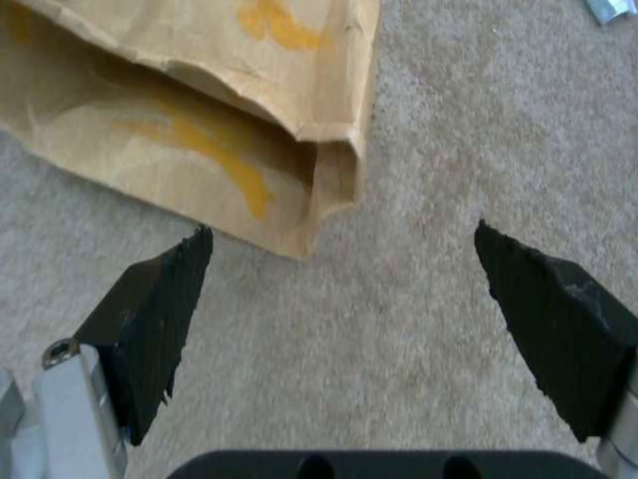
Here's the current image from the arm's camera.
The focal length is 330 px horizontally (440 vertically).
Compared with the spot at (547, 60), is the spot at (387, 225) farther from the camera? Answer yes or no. no
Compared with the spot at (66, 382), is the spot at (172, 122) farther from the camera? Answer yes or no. yes
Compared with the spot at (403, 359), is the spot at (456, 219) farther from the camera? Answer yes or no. yes
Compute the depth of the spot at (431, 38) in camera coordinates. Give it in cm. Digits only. 25.1
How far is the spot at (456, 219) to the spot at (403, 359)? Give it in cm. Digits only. 8.4
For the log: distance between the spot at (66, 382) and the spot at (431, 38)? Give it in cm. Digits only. 27.1
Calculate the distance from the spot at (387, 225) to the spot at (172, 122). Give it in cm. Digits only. 12.6
